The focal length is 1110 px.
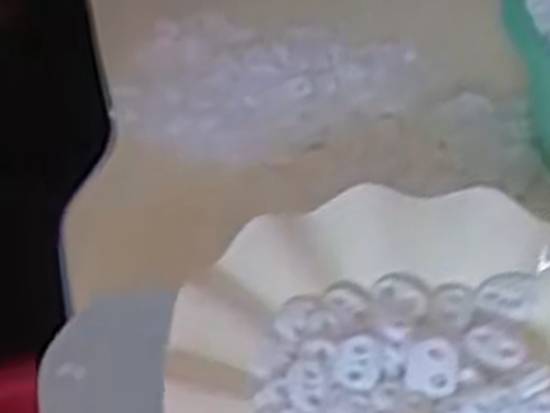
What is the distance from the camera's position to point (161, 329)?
0.385 m

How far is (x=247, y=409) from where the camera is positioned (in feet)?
1.255

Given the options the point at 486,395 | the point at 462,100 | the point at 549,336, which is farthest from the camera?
the point at 462,100

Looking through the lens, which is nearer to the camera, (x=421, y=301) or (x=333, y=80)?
(x=421, y=301)

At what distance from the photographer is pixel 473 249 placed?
0.445m

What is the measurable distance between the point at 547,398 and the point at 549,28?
248mm

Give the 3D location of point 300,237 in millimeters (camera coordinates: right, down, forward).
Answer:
(10, 12, 442)

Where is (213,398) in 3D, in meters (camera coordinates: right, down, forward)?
(-0.021, 0.066, 0.381)

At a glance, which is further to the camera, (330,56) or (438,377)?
(330,56)

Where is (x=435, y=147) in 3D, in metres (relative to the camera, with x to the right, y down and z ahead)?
(0.095, -0.034, 0.682)

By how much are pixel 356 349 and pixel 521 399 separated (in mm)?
59

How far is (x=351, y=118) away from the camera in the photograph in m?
0.670

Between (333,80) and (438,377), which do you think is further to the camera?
(333,80)

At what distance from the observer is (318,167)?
656mm

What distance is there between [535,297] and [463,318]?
0.029m

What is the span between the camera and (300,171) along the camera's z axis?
0.644 meters

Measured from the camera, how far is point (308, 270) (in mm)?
434

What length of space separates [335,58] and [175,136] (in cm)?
10.9

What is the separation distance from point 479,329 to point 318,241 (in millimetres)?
71

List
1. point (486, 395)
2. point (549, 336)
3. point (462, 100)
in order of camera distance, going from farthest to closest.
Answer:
1. point (462, 100)
2. point (549, 336)
3. point (486, 395)

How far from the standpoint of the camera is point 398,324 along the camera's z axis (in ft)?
1.350

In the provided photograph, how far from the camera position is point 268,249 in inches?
17.27

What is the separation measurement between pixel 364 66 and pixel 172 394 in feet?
1.227
